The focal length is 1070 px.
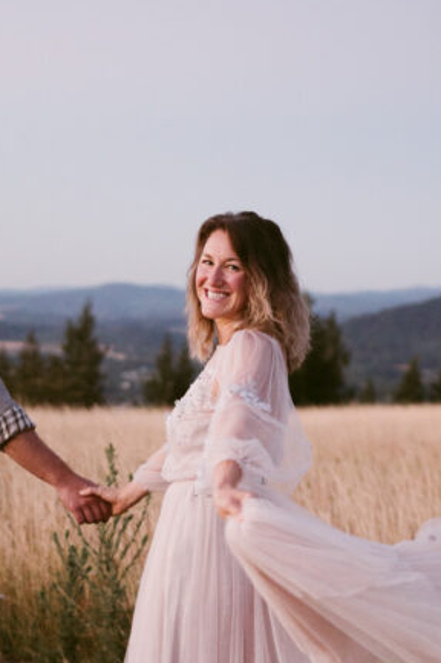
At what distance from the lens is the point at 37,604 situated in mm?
6983

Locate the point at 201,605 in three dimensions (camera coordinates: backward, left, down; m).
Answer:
(-3.43, 0.06, 0.90)

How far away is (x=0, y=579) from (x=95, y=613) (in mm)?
1480

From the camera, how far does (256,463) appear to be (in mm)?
3261

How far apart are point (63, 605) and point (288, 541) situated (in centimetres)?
382

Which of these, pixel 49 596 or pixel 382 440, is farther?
pixel 382 440

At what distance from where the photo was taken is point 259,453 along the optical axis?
3251 millimetres

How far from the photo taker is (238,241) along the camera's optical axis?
3587 mm

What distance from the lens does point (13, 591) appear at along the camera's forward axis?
24.4ft

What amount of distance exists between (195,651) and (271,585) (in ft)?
1.56

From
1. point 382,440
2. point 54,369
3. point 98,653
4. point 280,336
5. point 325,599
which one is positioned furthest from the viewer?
point 54,369

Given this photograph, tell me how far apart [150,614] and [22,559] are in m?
4.40

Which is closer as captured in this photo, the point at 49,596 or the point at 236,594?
the point at 236,594

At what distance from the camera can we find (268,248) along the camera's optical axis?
11.8ft

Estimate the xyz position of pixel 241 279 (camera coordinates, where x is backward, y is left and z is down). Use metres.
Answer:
(-3.56, -0.07, -0.17)

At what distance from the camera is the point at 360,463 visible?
38.7 feet

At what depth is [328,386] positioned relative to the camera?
43.9 meters

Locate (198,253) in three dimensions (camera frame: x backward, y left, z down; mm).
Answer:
(-3699, 74, -258)

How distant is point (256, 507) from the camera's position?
10.2ft

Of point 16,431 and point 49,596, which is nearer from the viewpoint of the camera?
point 16,431

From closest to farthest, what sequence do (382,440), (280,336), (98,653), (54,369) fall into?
(280,336) → (98,653) → (382,440) → (54,369)

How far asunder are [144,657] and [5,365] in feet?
74.1

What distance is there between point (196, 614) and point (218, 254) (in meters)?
1.19
